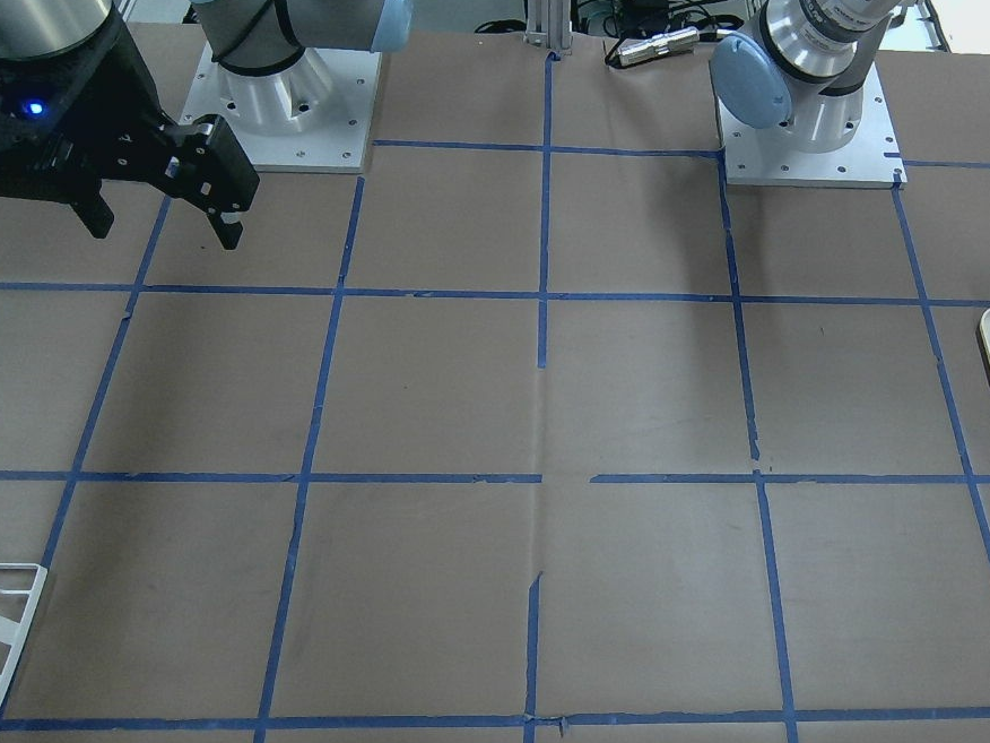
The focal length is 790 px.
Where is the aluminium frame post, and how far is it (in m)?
(549, 25), 1.160 m
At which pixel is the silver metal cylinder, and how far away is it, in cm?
(636, 52), 116.9 cm
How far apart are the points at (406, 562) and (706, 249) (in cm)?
53.3
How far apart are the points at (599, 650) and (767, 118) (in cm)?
61.3
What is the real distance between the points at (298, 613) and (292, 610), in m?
0.008
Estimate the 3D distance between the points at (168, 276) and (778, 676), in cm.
83.1
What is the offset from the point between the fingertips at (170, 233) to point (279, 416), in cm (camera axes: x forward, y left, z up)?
31.2, 5.0, -15.2
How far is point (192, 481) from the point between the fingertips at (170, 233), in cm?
37.2
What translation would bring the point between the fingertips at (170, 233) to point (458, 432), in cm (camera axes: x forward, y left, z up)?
31.1, -14.8, -17.0
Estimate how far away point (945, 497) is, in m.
0.865
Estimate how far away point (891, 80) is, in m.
1.195
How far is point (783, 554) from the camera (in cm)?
82.4
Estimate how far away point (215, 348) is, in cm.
91.1
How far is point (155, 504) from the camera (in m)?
0.821
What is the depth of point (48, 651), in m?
0.742
